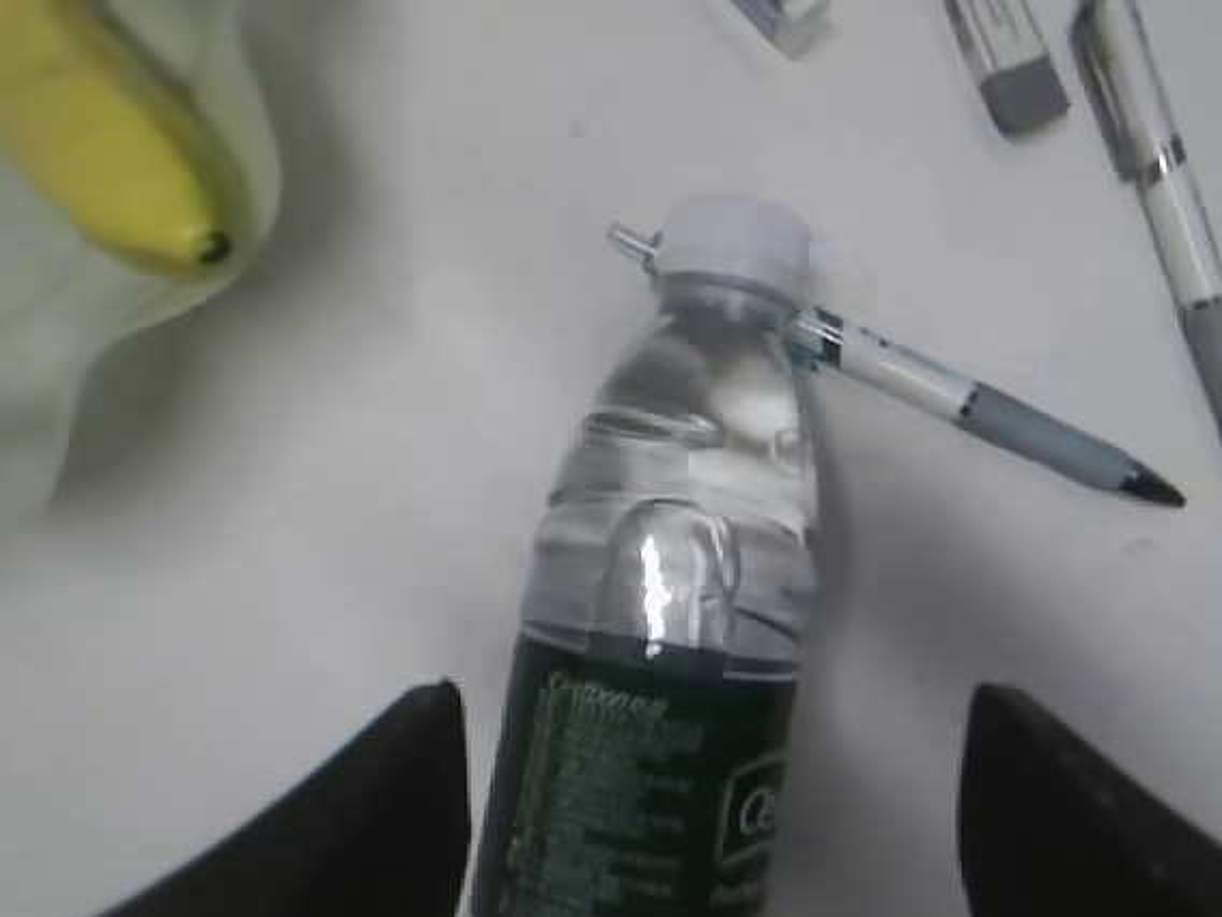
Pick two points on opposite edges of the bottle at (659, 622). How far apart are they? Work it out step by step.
True size ≈ 5.4 cm
Opposite edges: (524, 602), (799, 643)
Apparent size = sqrt((799 - 524)^2 + (643 - 602)^2) = 278 px
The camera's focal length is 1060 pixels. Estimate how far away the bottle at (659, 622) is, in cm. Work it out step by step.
Depth = focal length * true size / apparent size = 1060 * 5.4 / 278 = 20.6 cm
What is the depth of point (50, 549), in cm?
25.2
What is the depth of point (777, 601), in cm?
20.3
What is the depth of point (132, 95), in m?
0.198
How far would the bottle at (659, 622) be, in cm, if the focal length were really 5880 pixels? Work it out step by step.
Depth = focal length * true size / apparent size = 5880 * 5.4 / 278 = 114.2 cm
